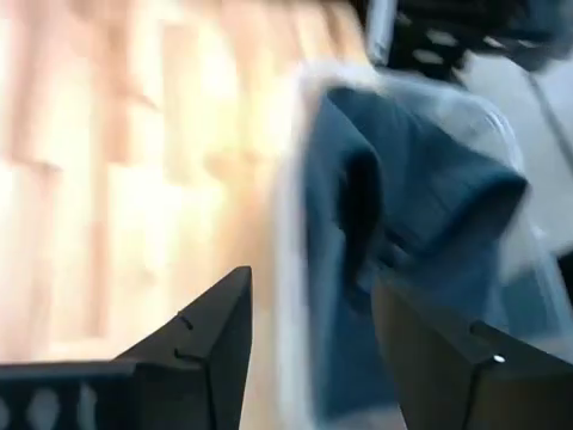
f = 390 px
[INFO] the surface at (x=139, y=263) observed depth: 33 cm
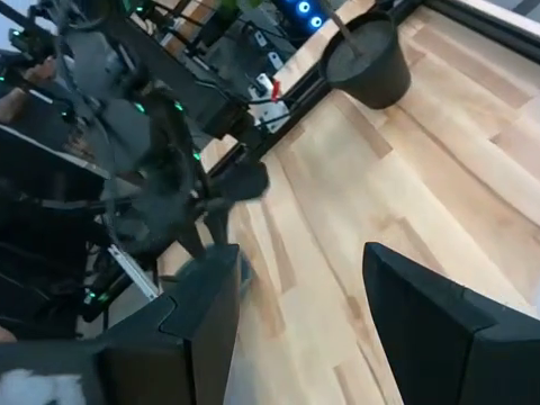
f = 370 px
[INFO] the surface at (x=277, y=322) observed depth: 53 cm
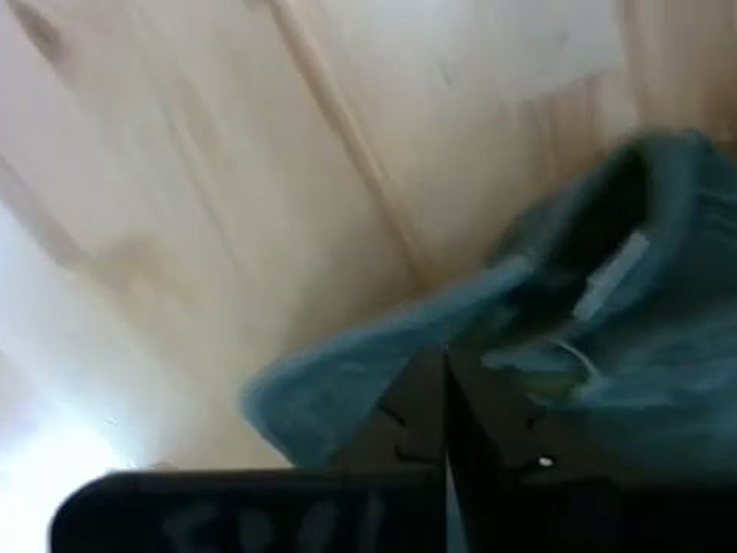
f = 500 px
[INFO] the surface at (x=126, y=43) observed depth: 17 cm
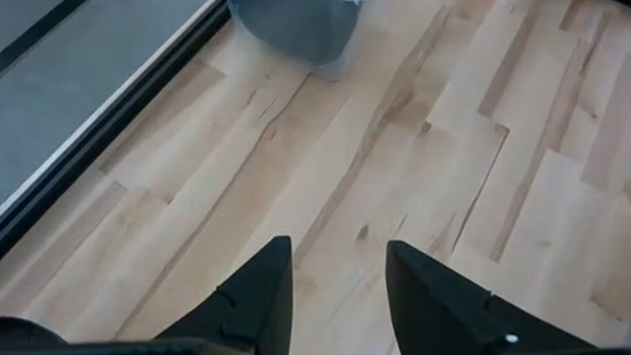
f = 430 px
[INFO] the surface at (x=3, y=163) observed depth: 130 cm
